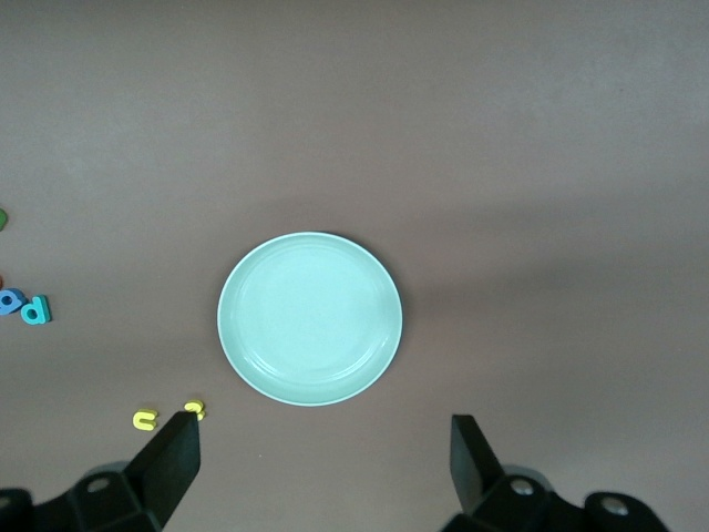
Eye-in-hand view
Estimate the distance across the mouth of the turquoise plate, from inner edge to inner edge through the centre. ~18.8 cm
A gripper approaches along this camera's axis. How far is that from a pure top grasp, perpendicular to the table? ~13 degrees
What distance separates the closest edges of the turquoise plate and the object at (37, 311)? ~19.2 cm
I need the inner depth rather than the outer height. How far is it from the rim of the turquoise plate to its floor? ~2.1 cm
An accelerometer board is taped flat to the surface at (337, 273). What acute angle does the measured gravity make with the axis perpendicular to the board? ~1 degree
